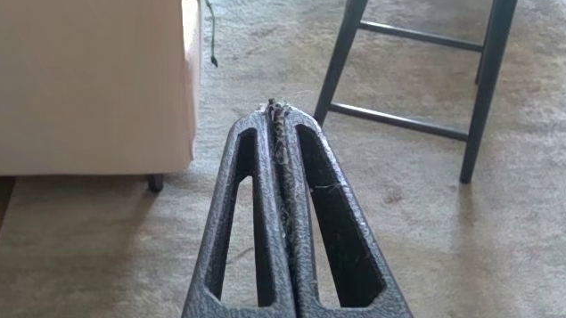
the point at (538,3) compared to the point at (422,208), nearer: The point at (422,208).
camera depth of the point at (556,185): 1.40m.
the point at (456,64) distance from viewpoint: 1.67m.
